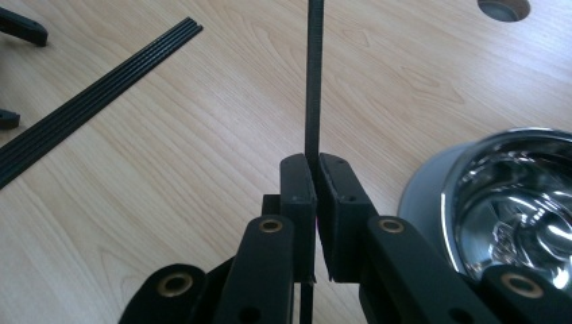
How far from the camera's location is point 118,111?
0.259m

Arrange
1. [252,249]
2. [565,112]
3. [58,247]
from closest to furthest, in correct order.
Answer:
[252,249] < [58,247] < [565,112]

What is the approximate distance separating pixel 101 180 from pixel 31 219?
5.7 cm

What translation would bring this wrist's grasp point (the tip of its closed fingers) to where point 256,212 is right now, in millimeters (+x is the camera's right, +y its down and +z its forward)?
(-30, 29, 107)

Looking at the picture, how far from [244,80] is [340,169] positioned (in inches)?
7.72

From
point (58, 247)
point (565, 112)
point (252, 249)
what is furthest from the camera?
point (565, 112)

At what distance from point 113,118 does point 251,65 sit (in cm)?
13.1

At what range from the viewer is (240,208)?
22.1cm

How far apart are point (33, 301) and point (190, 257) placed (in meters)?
0.111

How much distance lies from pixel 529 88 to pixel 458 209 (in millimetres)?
150

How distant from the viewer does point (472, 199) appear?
20.0 centimetres

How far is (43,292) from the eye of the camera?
0.203 metres

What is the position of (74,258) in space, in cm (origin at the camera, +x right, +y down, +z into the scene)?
(-15.2, 7.0, 21.1)

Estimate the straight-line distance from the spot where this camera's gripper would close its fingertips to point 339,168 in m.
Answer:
0.020

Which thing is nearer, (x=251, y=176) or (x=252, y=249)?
(x=252, y=249)

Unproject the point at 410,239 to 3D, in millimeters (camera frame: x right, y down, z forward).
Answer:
(29, 18, 67)

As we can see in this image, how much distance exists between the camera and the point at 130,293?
0.657 feet

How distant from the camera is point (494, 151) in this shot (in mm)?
183

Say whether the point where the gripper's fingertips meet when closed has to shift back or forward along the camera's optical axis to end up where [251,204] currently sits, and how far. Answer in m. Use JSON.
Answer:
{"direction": "forward", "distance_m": 0.109}

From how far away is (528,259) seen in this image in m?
0.188

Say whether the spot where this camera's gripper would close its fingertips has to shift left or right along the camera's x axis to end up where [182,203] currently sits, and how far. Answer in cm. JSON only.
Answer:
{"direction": "left", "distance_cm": 8.7}

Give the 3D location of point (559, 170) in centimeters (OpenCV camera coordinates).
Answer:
(17.9, 0.5, 18.9)

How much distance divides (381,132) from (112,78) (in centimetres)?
24.6

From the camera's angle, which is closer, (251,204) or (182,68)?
(251,204)

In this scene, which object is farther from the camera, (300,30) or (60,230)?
(300,30)

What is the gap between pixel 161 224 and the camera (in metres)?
0.218

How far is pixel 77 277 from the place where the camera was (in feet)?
0.675
